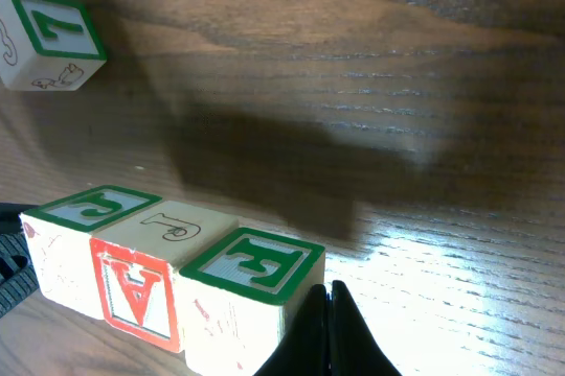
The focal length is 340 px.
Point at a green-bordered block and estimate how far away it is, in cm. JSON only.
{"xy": [62, 224], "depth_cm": 9.6}
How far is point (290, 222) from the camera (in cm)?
13.4
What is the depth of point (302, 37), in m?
0.114
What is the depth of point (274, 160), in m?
0.130
